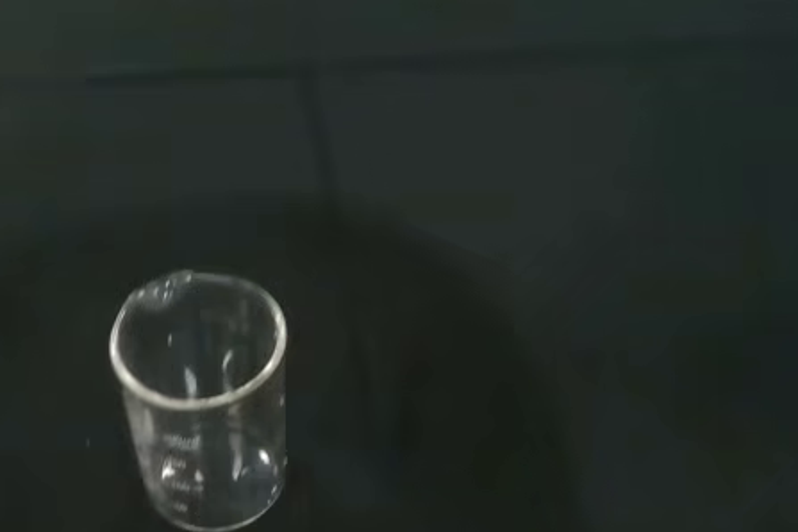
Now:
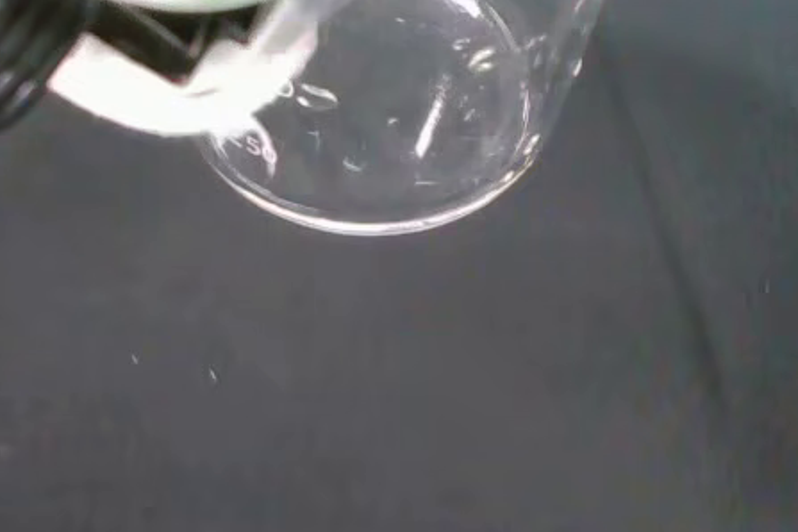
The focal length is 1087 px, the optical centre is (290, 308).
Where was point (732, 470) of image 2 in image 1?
[376, 471]
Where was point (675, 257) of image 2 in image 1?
[359, 348]
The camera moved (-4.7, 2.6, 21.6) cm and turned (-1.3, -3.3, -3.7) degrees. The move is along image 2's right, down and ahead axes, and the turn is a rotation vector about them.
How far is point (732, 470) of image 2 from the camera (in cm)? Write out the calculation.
Match in image 1: (376, 471)
Lens distortion: small
Corrected for the turn = (376, 471) rotated by (1.3, 3.3, 3.7) degrees = (429, 454)
Parallax in x = 429 − 732 = -303 px
Pixels from centre = 429 − 290 = 139 px
Depth = (focal length × move right − pixels from centre × move ahead) ÷ parallax = (1087 × (-4.7) − 139 × 21.6) ÷ (-303) = (-5108.9 − 3002.4) ÷ (-303) = -8111.3 ÷ (-303) = 26.8 cm
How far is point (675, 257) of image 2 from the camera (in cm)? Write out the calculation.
Match in image 1: (359, 348)
Lens distortion: small
Corrected for the turn = (359, 348) rotated by (1.3, 3.3, 3.7) degrees = (420, 330)
Parallax in x = 420 − 675 = -255 px
Pixels from centre = 420 − 290 = 130 px
Depth = (focal length × move right − pixels from centre × move ahead) ÷ parallax = (1087 × (-4.7) − 130 × 21.6) ÷ (-255) = (-5108.9 − 2808) ÷ (-255) = -7916.9 ÷ (-255) = 31.0 cm
